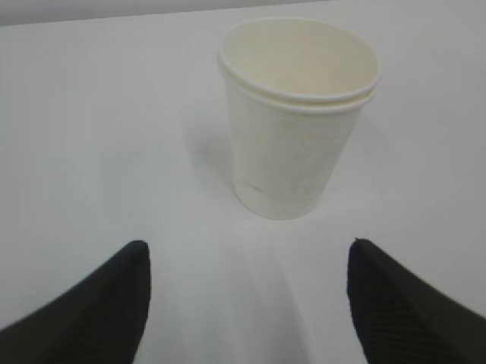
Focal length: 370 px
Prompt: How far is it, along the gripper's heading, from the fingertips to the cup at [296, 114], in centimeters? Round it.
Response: 4 cm

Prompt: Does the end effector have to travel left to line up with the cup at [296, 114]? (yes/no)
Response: No

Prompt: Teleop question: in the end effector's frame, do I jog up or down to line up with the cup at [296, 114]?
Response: Up

